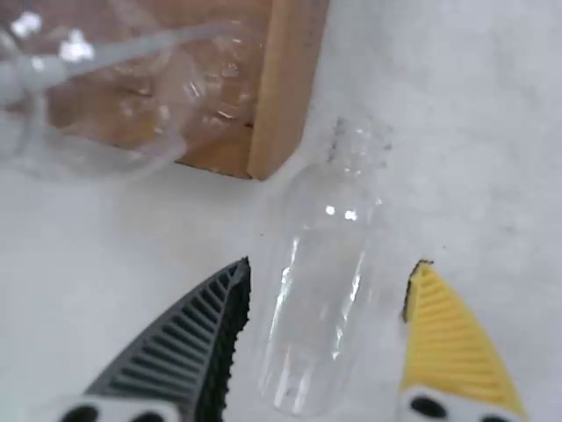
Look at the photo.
(1) The surface at column 136, row 379 vs the surface at column 527, row 352: is the first one nearer the camera? (yes/no)
Solution: Yes
(2) Find the distance between the surface at column 447, row 57 and the camera. Tell me briefly.
Solution: Around 13.9 cm.
(3) Is the surface at column 383, row 287 nearer to the camera than the surface at column 97, row 406, or the other way round? Answer in a sentence.
Solution: The surface at column 97, row 406 is closer to the camera.
(4) If you stretched a string from the surface at column 527, row 352 straight to the surface at column 429, row 235, how long would it be? Answer in a sentence.
Solution: It's about 6.6 cm.
(5) Estimate depth: the surface at column 429, row 235. Tell me briefly.
Solution: Somewhere near 16.1 cm.
